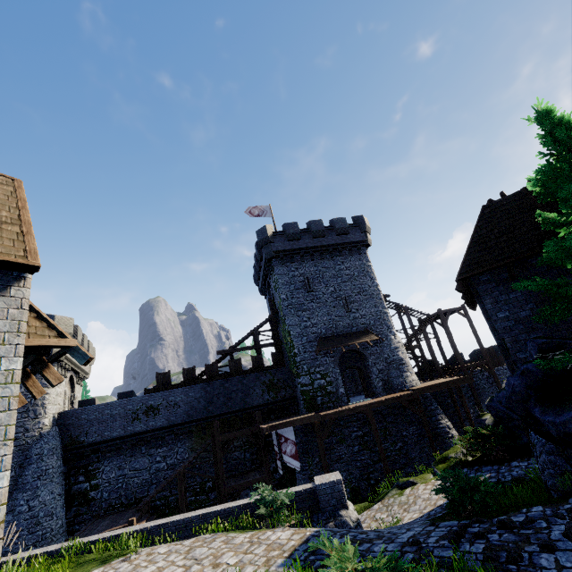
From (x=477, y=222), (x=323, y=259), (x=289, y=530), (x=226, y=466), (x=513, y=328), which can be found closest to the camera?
(x=289, y=530)

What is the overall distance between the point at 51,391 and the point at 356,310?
2432 cm

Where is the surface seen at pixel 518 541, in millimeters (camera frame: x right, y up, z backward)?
(4143, -4541, -5090)

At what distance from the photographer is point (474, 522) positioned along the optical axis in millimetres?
6250

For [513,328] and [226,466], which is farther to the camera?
[226,466]

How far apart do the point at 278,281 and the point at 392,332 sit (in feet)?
37.6

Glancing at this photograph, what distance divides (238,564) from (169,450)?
18.4 m

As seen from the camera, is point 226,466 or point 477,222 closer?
point 477,222

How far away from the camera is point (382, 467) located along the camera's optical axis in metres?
19.4

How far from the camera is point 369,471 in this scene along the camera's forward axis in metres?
20.5

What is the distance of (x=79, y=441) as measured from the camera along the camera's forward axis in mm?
20375

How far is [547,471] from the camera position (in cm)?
733

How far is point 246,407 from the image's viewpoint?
77.4ft

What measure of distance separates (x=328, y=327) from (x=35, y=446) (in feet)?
72.6

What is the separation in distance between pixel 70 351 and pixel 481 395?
34.6 metres

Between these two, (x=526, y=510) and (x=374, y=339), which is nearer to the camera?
(x=526, y=510)

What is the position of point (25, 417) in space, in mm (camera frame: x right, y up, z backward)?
(-17165, -8686, -18844)

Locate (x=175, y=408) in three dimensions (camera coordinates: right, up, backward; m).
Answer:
(-8.68, -9.66, -22.48)

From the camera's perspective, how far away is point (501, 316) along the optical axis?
10.5m

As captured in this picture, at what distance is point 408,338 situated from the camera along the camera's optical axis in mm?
30594

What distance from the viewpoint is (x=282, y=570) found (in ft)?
18.9

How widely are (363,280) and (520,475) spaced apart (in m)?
18.5

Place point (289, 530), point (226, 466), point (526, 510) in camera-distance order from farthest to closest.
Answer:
point (226, 466), point (289, 530), point (526, 510)
